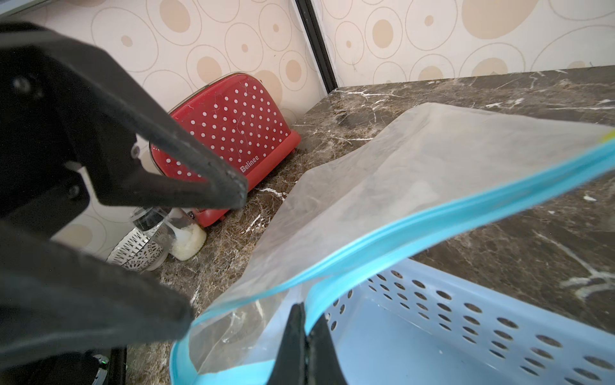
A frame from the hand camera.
From the hand camera, give the blue basket at [419, 326]'s vertical offset from the gripper centerline. [cm] 8.9 cm down.
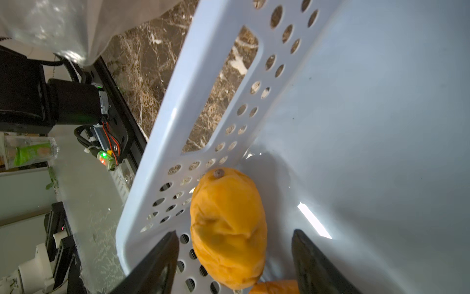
From the hand camera, give the basket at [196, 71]'s vertical offset from the gripper centerline. [cm] 8.3 cm up.
